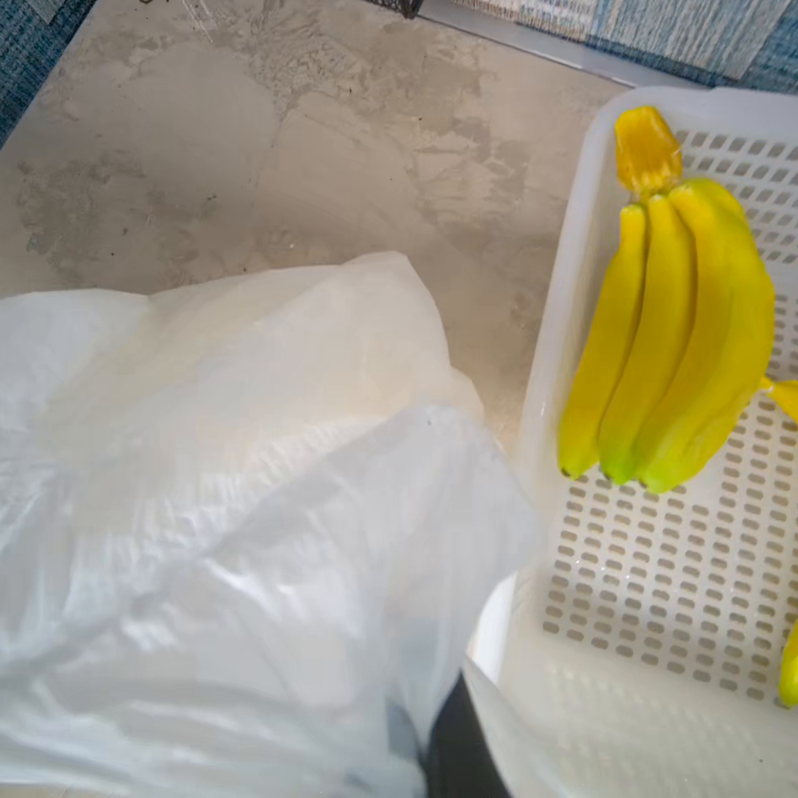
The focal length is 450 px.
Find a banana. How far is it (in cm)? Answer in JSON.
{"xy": [613, 325], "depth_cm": 26.2}
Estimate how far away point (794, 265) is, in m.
0.324
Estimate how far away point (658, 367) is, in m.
0.244
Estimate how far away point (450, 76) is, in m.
0.407
